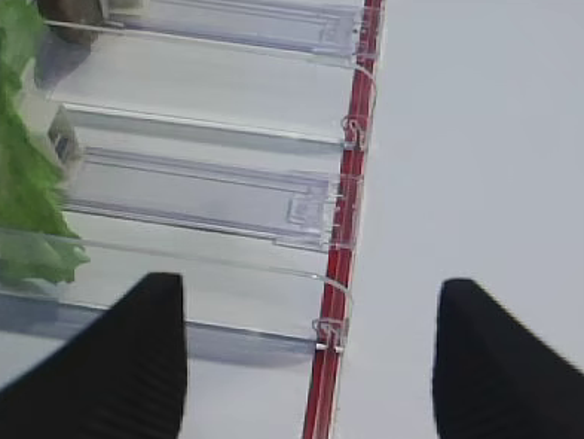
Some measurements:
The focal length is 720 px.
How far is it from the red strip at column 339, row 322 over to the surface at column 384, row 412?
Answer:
around 4.1 centimeters
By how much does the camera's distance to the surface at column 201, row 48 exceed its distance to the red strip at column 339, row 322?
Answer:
around 8.6 centimeters
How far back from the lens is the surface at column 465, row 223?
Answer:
around 33.7 centimeters
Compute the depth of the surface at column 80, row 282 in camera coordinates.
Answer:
around 31.8 centimeters
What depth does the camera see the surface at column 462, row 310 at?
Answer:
around 10.4 centimeters
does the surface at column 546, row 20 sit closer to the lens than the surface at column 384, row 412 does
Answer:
no
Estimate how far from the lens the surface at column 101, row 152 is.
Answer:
around 35.5 centimeters
